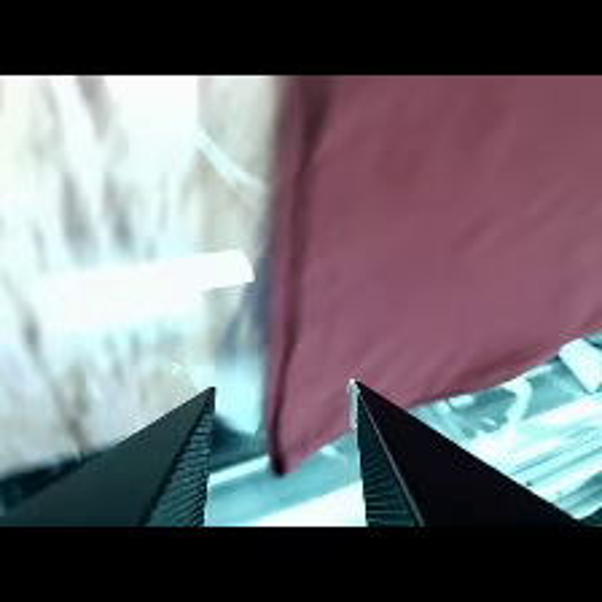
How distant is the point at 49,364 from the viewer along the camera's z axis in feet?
0.641

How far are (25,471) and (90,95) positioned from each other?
0.446 ft

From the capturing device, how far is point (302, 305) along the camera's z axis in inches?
9.19

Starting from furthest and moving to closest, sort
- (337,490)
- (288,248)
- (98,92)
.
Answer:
(337,490), (288,248), (98,92)

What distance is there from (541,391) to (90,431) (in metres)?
0.291

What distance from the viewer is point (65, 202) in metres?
0.162

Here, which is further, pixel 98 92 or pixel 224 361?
pixel 224 361

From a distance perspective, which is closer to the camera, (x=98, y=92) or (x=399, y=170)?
(x=98, y=92)

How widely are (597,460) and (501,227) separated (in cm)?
37.8

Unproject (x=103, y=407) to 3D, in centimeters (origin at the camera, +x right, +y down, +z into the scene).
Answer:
(-6.0, 3.3, 22.0)

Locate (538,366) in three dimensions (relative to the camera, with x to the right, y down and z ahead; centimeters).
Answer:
(15.0, 3.2, 37.6)

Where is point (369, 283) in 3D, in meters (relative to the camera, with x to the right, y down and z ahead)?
(0.034, -0.011, 0.244)

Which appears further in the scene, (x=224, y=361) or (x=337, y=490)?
(x=337, y=490)

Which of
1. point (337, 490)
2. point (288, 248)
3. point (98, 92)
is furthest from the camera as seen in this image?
point (337, 490)

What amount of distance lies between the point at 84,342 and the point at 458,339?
0.182m

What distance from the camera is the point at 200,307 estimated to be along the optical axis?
8.24 inches

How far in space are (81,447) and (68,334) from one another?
0.183ft

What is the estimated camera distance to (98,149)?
157 mm

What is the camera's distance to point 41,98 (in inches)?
5.61

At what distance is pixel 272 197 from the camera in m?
0.193

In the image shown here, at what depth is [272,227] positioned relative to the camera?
0.201 meters

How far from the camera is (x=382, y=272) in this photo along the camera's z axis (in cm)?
24.4

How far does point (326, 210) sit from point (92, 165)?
0.078m
